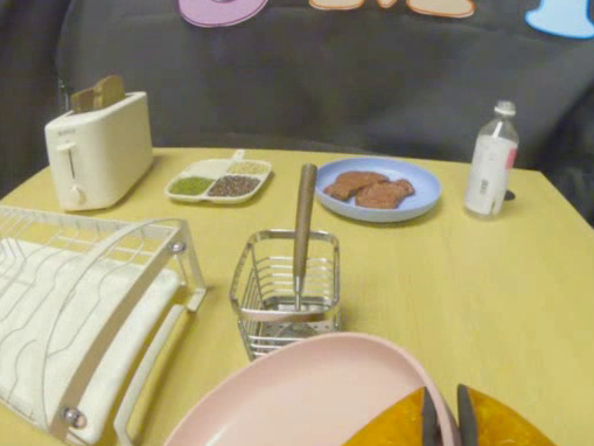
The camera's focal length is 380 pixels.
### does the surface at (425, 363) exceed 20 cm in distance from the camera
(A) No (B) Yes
B

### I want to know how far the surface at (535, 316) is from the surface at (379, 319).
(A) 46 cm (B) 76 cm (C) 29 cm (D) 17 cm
D

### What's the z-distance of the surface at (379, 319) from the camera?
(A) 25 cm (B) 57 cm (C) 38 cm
C

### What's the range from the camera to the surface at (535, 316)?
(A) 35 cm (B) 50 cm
A

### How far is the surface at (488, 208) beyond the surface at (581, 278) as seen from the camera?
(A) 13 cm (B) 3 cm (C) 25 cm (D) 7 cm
A

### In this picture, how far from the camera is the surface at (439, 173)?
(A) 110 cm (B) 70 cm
B

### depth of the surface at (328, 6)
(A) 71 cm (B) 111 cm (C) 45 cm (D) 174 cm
A

